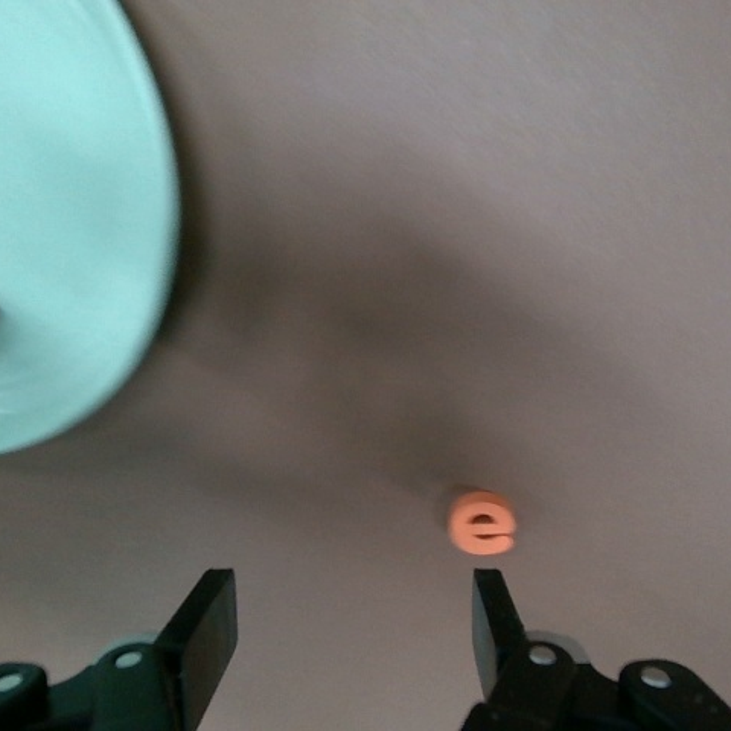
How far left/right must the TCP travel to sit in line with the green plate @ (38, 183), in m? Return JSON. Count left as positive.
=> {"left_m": 0.108}
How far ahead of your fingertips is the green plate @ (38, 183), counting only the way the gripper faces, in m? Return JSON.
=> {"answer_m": 0.043}
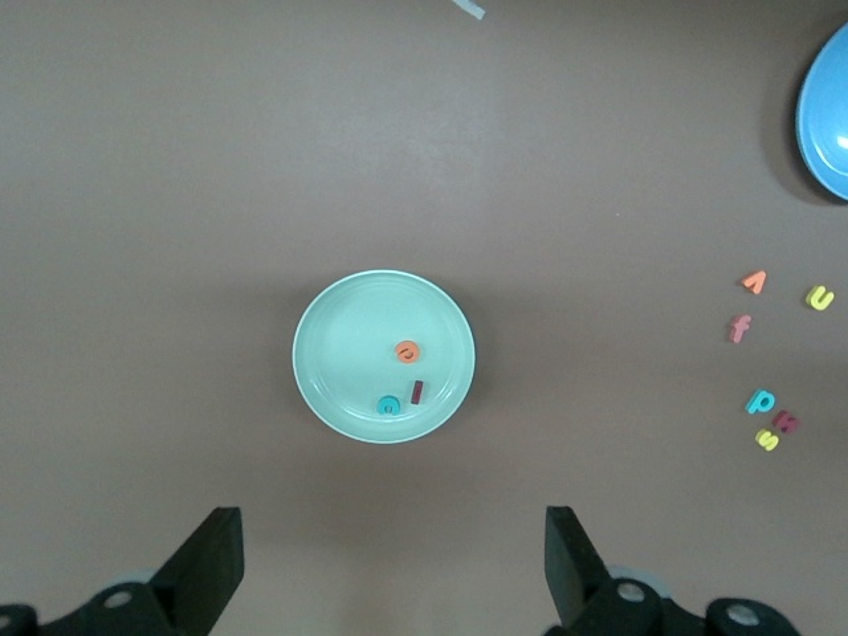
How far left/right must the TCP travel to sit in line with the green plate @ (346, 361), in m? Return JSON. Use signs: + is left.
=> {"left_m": 0.082}
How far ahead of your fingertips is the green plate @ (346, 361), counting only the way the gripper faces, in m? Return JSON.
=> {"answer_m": 0.415}
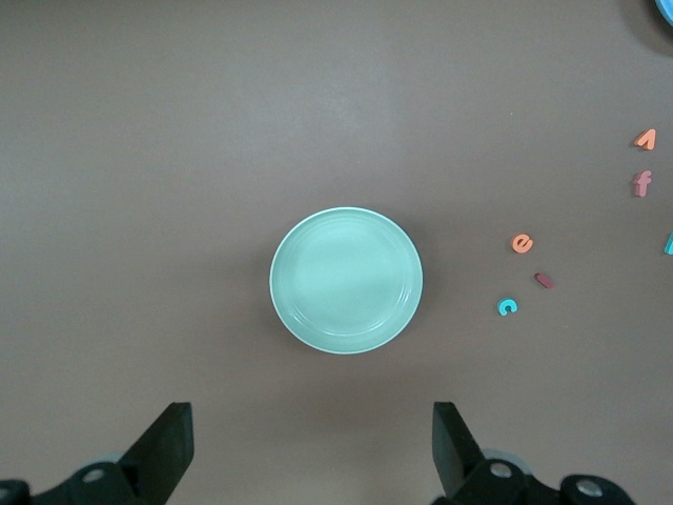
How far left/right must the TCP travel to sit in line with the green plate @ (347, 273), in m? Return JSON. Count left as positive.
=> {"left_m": -0.020}
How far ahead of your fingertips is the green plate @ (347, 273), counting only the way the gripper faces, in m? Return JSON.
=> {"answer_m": 0.385}
